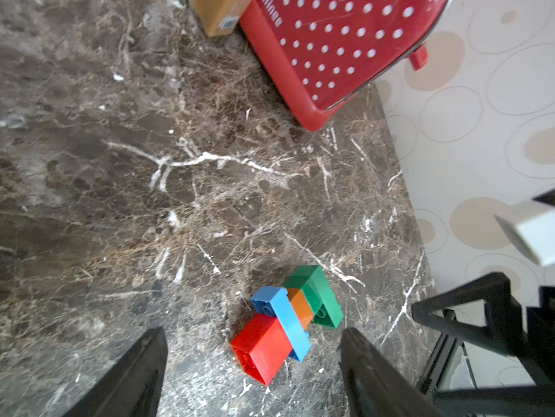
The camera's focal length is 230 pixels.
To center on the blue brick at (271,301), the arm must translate right.
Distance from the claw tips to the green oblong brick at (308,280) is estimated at 6 inches.
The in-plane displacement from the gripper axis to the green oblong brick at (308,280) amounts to 2 inches right and 3 inches down.
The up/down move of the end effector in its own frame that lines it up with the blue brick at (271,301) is 3 inches down.
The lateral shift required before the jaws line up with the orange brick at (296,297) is 2 inches right.
